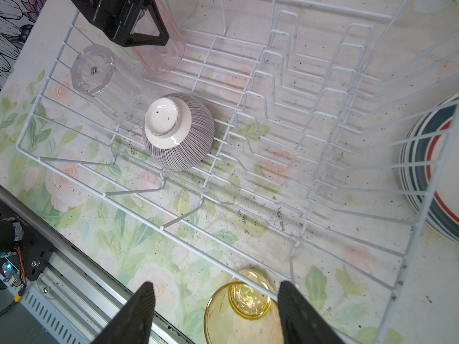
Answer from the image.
**If you had to nudge the amber tumbler out of the gripper's reach, which direction, left or right, in the camera frame would you nudge it?**
right

**Starting from the centre of the picture, which direction leads away from the dish rack near (318, 166), left or right?**
left

**Which of the gripper's sides, left or right, faces the amber tumbler from the wrist camera's view?**
right

